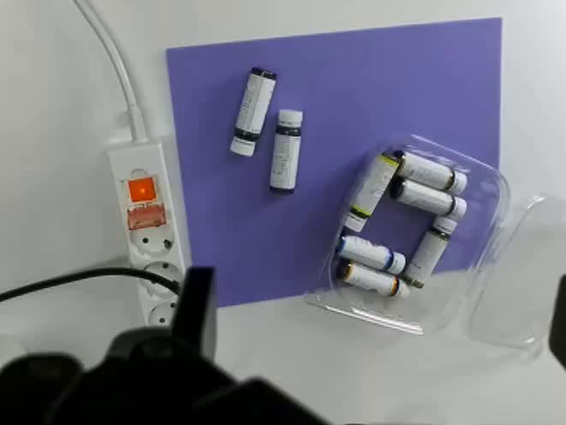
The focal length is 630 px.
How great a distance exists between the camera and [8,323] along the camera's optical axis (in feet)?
1.96

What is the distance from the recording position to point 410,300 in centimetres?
68.5

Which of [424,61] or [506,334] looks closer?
[424,61]

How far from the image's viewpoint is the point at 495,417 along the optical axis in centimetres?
76.3

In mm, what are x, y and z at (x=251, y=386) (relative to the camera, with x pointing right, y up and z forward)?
(-5, -27, 97)

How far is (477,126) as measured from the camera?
2.106 ft

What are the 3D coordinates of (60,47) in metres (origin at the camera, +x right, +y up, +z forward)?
(-0.191, 0.141, 0.537)

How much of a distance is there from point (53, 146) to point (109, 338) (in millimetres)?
198

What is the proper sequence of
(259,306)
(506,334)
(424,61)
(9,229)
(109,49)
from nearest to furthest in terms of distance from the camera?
1. (109,49)
2. (9,229)
3. (424,61)
4. (259,306)
5. (506,334)

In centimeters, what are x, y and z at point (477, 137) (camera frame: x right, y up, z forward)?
(19.8, 7.6, 64.6)

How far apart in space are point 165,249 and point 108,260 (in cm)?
6.9

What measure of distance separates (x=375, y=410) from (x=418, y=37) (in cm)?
41.3

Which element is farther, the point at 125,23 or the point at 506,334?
the point at 506,334

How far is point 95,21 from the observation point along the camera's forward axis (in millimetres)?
525

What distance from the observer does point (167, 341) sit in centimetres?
11.7

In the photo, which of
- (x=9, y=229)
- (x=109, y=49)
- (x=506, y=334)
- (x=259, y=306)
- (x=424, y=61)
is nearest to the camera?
(x=109, y=49)

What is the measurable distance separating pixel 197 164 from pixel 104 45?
5.26 inches

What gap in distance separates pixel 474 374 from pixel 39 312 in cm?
48.8

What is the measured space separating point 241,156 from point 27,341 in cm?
27.6

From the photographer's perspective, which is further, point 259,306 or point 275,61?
point 259,306

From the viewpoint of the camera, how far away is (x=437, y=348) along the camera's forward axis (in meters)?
0.71

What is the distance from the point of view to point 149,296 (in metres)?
0.59

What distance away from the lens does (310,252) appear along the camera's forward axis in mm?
643
